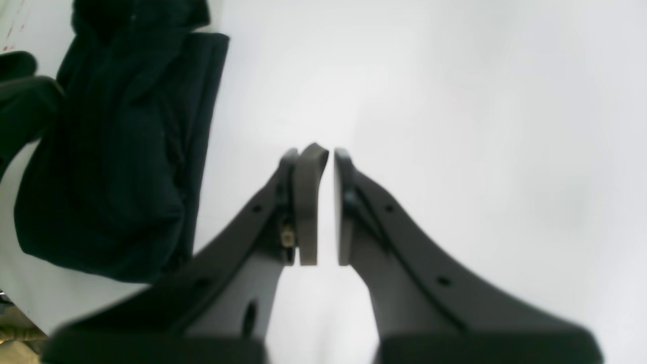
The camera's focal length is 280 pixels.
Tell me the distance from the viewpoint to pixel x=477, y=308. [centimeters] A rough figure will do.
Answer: 5 cm.
